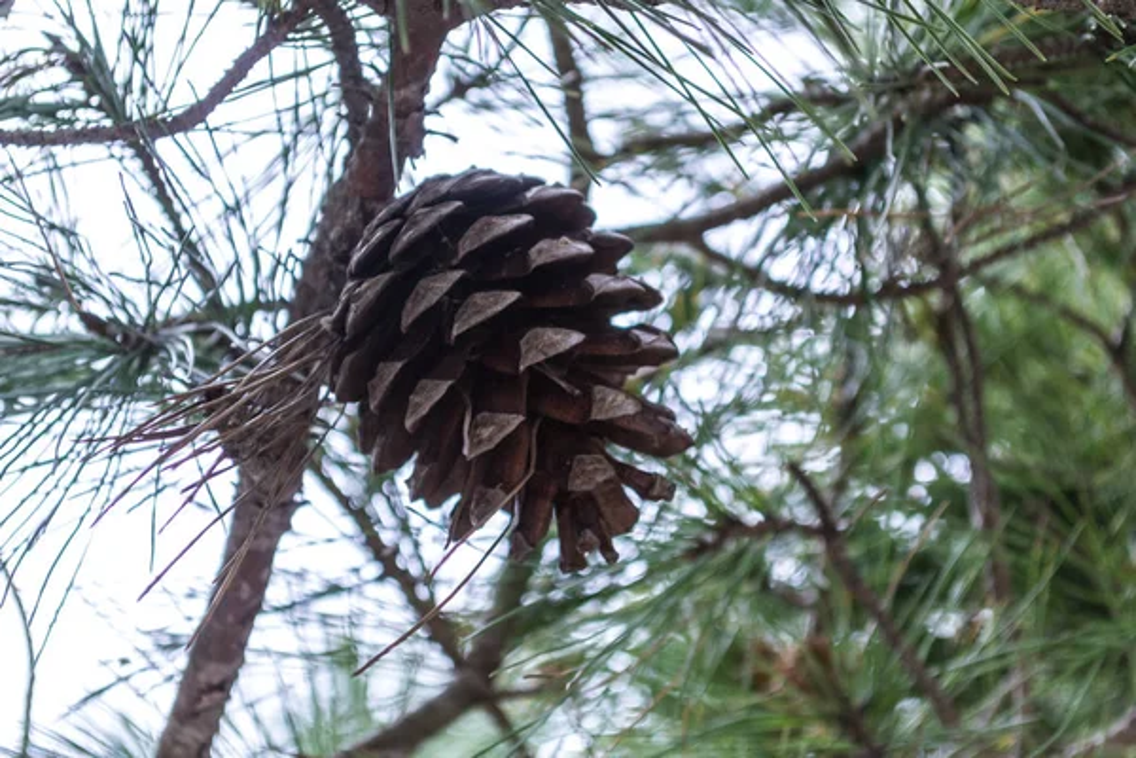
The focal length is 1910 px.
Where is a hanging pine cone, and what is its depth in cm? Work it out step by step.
Location: (504, 359)
Edge pixels: (413, 192), (614, 559)
Size in pixels = sqrt((614 - 413)^2 + (559 - 192)^2) = 418 px
Real size: about 9.5 cm
Distance from the camera = focal length * real size / size in pixels = 1910 * 9.5 / 418 = 43.4 cm
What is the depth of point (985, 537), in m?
0.606
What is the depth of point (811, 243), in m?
0.595
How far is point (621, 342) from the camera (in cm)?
43.3
